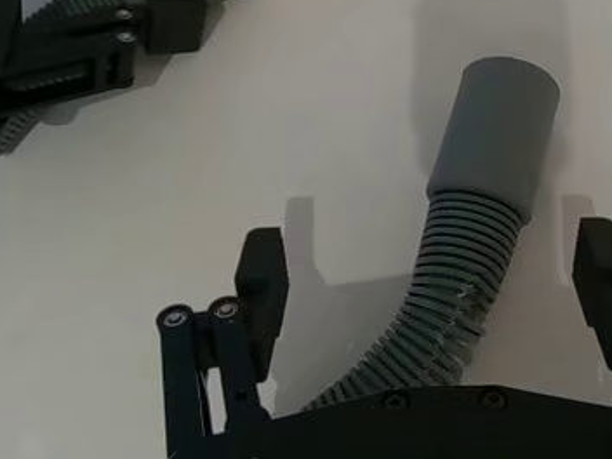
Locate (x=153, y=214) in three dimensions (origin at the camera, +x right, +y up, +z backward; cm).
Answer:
(-4.6, 0.5, -21.7)

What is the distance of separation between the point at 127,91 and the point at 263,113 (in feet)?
0.16

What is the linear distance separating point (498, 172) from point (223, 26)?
113mm

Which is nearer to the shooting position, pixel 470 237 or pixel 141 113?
pixel 470 237

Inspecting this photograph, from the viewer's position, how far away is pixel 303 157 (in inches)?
8.06

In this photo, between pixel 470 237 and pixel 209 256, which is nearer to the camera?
pixel 470 237

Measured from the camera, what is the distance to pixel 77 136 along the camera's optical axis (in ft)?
0.76

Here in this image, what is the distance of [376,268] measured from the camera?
190 mm

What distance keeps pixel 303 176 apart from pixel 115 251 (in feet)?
0.20

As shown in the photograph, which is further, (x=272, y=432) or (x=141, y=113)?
(x=141, y=113)

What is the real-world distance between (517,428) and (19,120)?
0.19m

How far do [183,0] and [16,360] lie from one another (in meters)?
0.12

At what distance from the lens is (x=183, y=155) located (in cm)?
21.8

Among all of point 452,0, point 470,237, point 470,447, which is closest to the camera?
point 470,447

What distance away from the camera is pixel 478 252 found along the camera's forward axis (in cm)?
15.1

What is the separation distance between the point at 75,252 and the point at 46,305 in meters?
0.02

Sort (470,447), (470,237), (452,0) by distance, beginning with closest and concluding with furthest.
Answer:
(470,447) → (470,237) → (452,0)

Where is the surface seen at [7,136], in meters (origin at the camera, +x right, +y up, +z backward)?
(-0.096, 0.031, -0.235)

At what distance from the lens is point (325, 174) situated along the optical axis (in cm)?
20.1

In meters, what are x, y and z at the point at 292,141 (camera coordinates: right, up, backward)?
(-0.004, 0.027, -0.207)

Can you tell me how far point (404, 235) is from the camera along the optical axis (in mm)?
190

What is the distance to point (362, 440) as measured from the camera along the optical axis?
0.370 ft

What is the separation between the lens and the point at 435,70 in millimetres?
198
